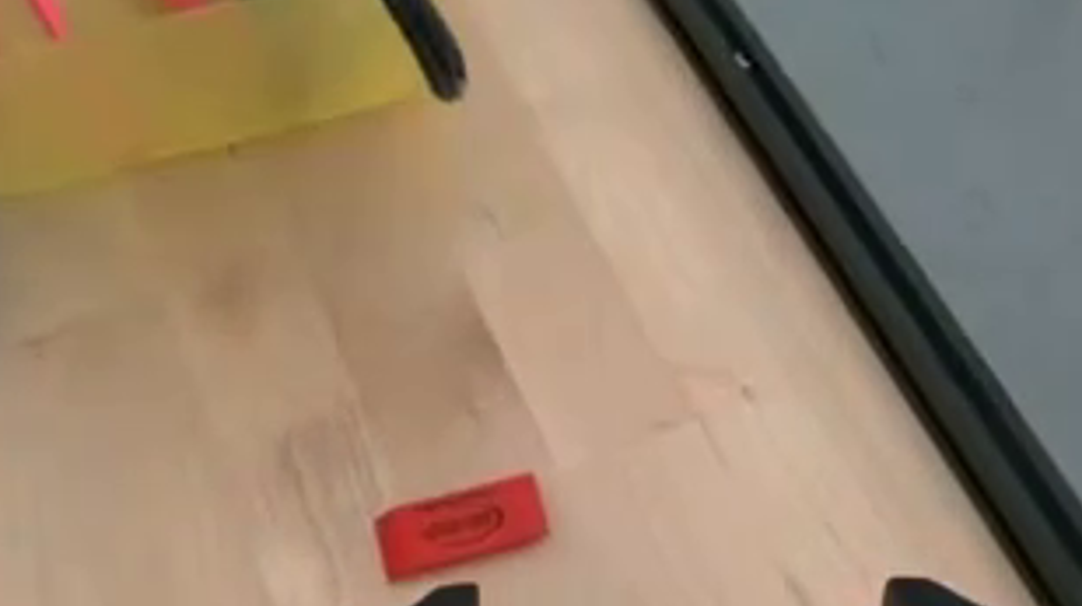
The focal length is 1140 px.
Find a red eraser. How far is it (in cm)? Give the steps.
Location: (460, 527)
Edge pixels: (378, 550), (544, 507)
Span in the image = √((544 - 378)² + (550 - 507)²) = 171 px
Real span ≈ 5.1 cm
Depth = focal length · real span / span in the image = 1140 · 5.1 / 171 = 34.0 cm
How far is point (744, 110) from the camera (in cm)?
40.8
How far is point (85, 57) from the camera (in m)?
0.355
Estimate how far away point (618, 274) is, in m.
0.385
